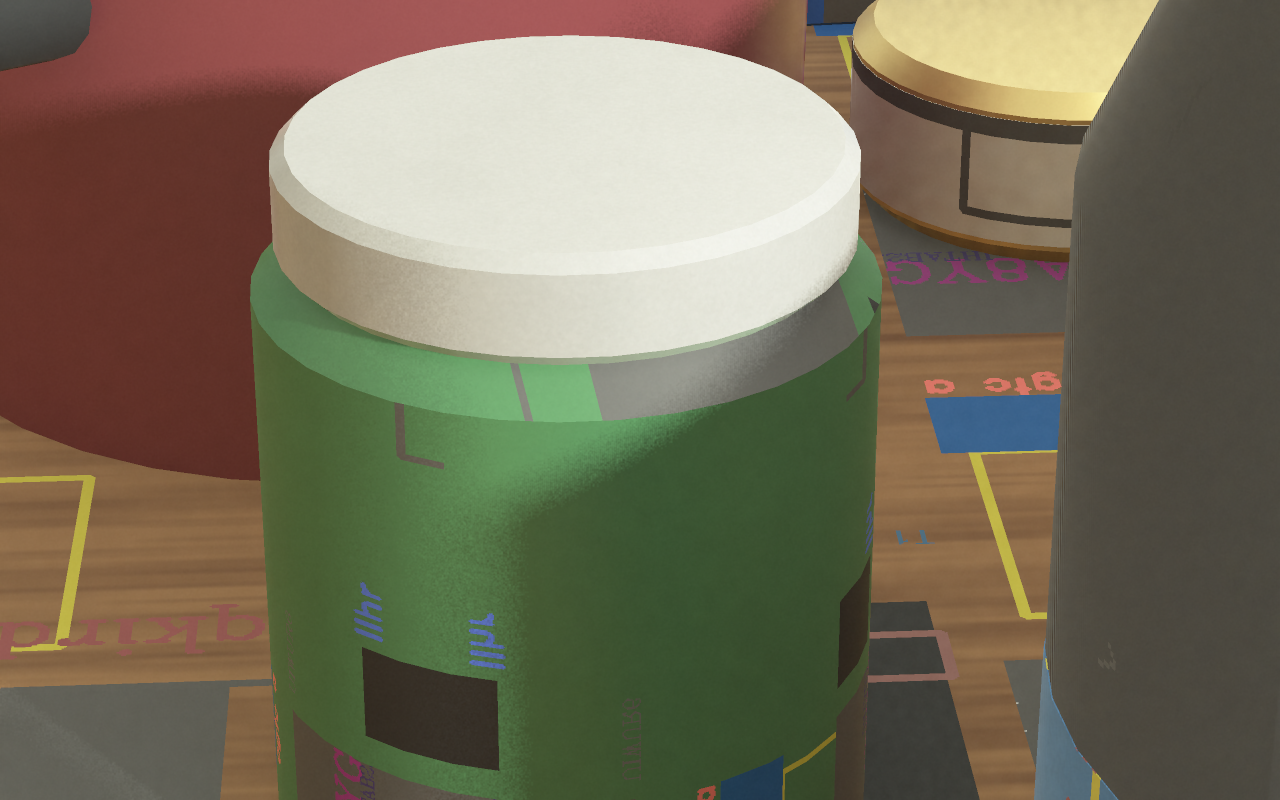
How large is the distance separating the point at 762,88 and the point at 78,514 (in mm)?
167

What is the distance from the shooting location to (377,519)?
16.81 inches

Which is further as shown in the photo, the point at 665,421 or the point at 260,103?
the point at 260,103

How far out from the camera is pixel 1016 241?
65.1 centimetres

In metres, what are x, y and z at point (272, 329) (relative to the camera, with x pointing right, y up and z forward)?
(-0.047, 0.009, 0.434)

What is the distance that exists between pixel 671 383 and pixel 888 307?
8.90 inches

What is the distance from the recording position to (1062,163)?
641 millimetres

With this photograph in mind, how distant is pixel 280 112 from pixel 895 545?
122mm

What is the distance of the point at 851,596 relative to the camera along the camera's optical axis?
17.78 inches

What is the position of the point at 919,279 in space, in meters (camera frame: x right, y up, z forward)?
(0.053, 0.023, 0.648)

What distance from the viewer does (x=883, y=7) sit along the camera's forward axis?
26.75 inches

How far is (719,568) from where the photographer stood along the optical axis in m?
0.428

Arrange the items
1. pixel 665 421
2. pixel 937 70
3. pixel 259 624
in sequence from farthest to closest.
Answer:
1. pixel 937 70
2. pixel 259 624
3. pixel 665 421

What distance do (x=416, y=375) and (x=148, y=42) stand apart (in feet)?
0.474

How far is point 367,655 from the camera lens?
43.8 cm

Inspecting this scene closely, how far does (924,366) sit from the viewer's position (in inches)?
24.23

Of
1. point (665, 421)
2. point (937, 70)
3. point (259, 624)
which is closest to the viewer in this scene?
point (665, 421)

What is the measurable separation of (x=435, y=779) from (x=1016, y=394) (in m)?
0.196

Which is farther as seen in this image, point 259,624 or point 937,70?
point 937,70

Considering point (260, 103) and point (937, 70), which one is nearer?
point (260, 103)

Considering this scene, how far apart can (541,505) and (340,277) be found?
3.7 centimetres

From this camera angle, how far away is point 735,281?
0.415 m

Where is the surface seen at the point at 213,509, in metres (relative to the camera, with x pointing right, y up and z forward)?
(-0.071, -0.018, 0.568)
